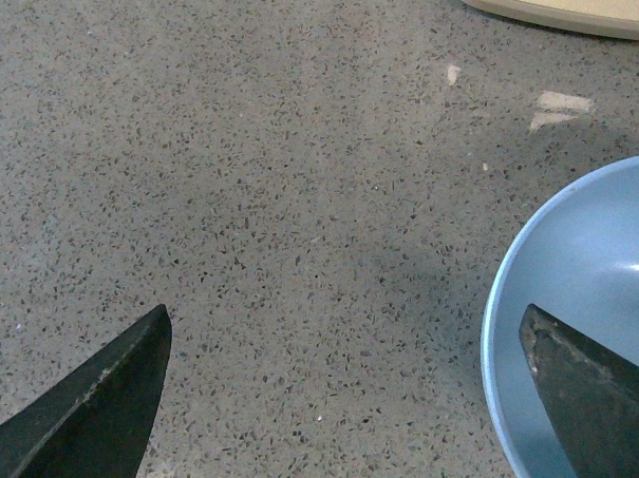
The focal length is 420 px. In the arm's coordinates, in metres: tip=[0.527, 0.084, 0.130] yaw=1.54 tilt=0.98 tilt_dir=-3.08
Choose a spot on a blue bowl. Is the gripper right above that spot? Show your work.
Blue bowl: at (569, 264)
Spot straight below the gripper: (343, 368)
Offset right in the image ≈ 0.090 m
Offset up in the image ≈ 0.036 m
Image right, in the arm's axes = (cos(yaw), sin(yaw)) = (cos(1.54), sin(1.54)) = (0.031, 1.000)
Image up, in the arm's axes = (-sin(yaw), cos(yaw)) = (-1.000, 0.031)
Move = offset right × image right + offset up × image up = 0.090 × (0.031, 1.000) + 0.036 × (-1.000, 0.031) = (-0.033, 0.091) m
New position = tip + move = (0.527, 0.084) + (-0.033, 0.091) = (0.494, 0.175) m
Distance to move = √((-0.033)² + 0.091²) = 0.097 m
Lined up (within 0.02 m)? 0.097 ≥ 0.02, so no
